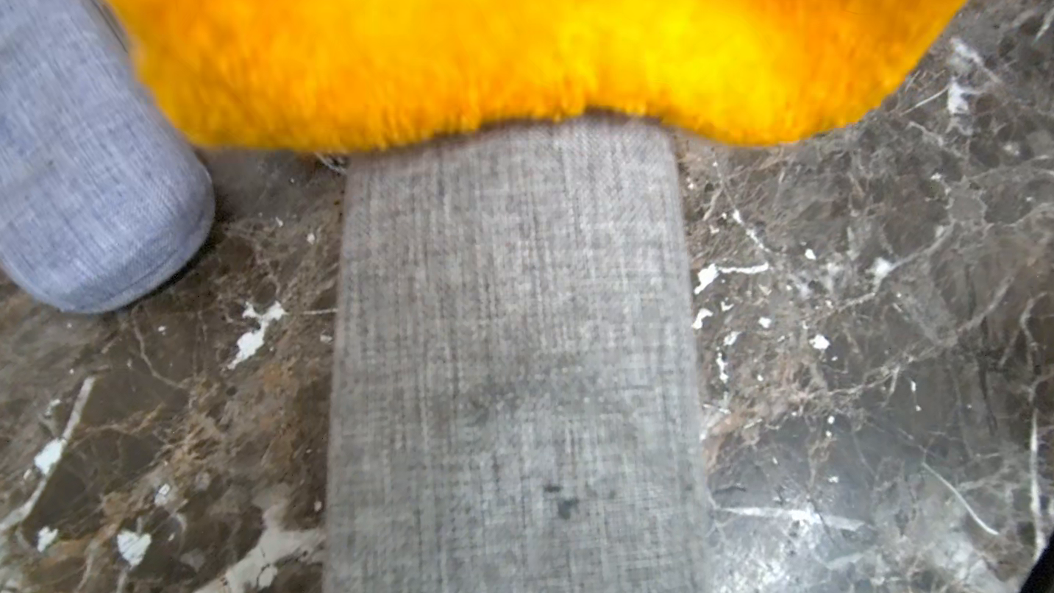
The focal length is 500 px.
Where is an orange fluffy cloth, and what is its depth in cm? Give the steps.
Position in the image: (329, 34)
Edges: (129, 33), (938, 33)
Apparent span = 938 - 129 = 809 px
True span ≈ 10.0 cm
Distance = focal length × true span / apparent span = 500 × 10.0 / 809 = 6.2 cm
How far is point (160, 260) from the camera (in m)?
0.150
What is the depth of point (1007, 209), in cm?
19.6
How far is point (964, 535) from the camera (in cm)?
15.4
